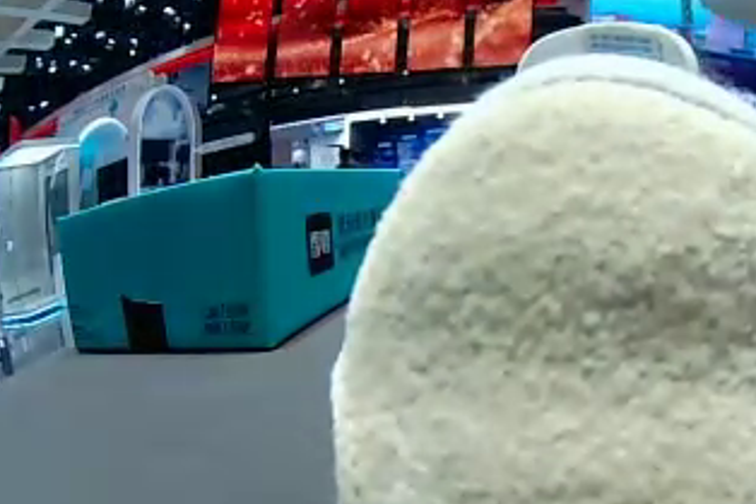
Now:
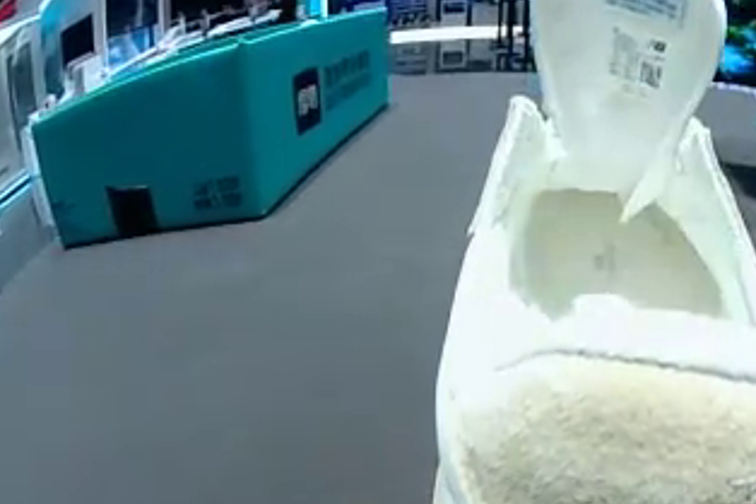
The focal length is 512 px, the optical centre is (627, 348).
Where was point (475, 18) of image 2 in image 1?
hidden
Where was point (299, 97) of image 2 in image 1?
[312, 239]
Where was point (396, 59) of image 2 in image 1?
hidden
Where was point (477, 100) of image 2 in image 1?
hidden
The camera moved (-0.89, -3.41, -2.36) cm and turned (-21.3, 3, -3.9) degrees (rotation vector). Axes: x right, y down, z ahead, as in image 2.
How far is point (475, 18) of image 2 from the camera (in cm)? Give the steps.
Match in image 1: hidden, so can't triangulate
Depth by eye ≈ 489.4 cm
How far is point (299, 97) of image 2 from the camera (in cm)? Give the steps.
Match in image 1: (312, 239)
Lens distortion: too large to triangulate
Depth by eye ≈ 33.4 cm
